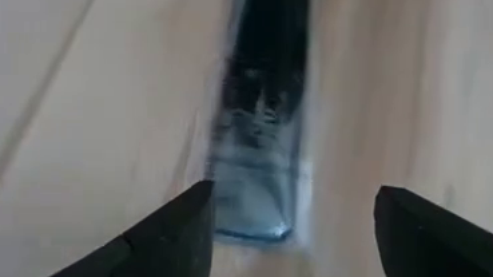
The sleeved comb seen at [265, 83] — how much sideways and how much up or down to line up? Give it in millimeters. -> 7 millimetres left; 16 millimetres up.
What distance along the pointing axis separates the jaws from the sleeved comb seen at [265, 83]? Give it in millimeters. -> 51 millimetres.
